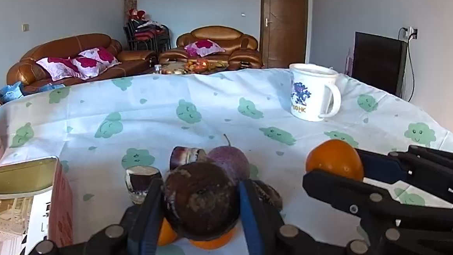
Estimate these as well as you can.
will need to grip the dark brown round fruit at (201,197), how wide is it
[inches]
Answer:
around 1.4 inches
whats closer to the camera the dark brown round fruit at (201,197) or the smaller orange at (168,236)
Answer:
the dark brown round fruit
The dark brown round fruit at (201,197) and the smaller orange at (168,236): distance, in inches?
Answer:
around 3.8 inches
